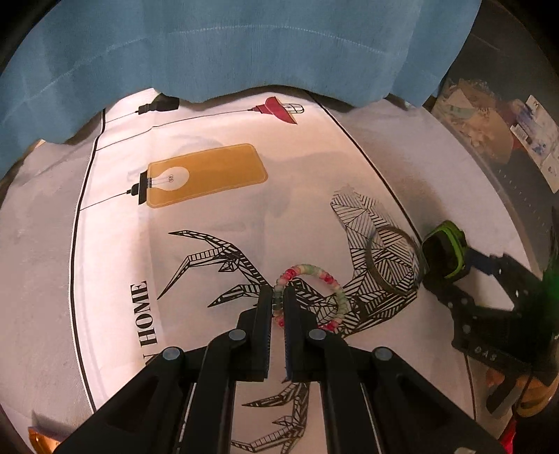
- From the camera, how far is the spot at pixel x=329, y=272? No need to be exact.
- 15 cm
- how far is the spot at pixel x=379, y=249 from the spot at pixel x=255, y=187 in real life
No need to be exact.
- 12 cm
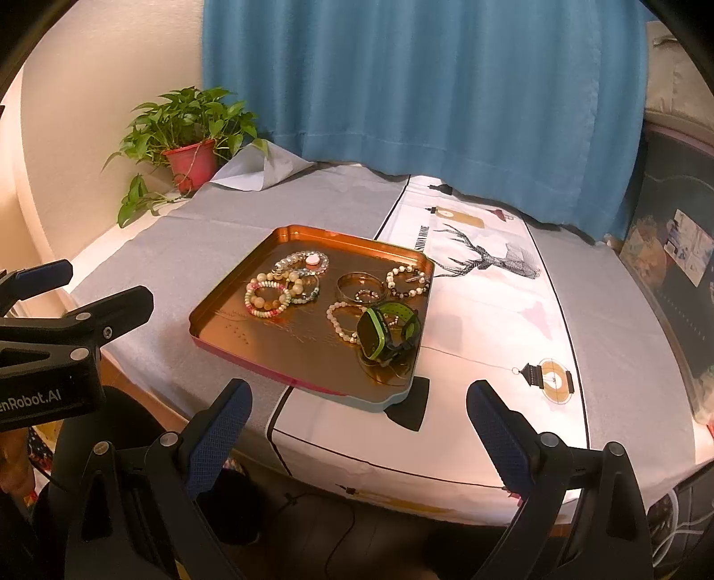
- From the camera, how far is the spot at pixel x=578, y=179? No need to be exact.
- 45 cm
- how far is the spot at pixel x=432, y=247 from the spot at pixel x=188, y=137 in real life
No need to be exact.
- 64 cm
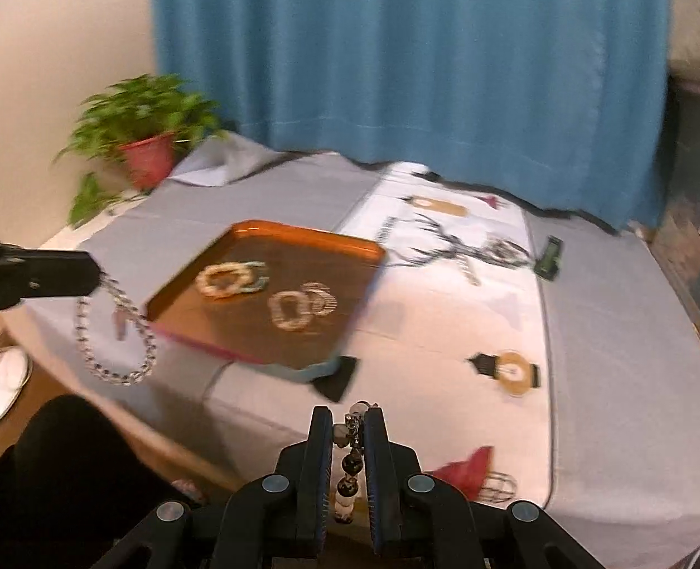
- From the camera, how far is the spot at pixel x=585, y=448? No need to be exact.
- 24 cm
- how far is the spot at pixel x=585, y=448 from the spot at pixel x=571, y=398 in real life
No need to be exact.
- 6 cm
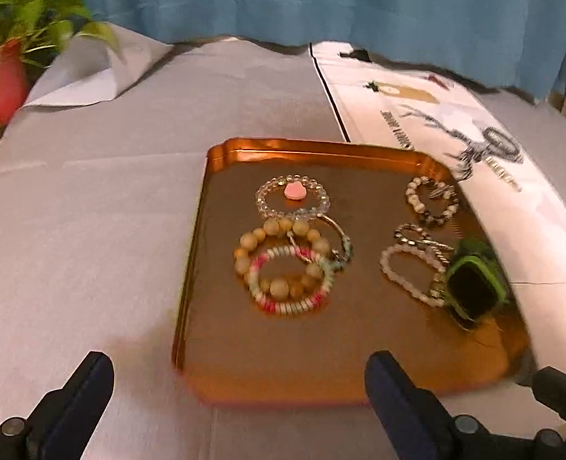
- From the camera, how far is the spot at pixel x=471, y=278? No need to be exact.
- 21 cm
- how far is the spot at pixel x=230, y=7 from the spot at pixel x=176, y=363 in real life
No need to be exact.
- 64 cm
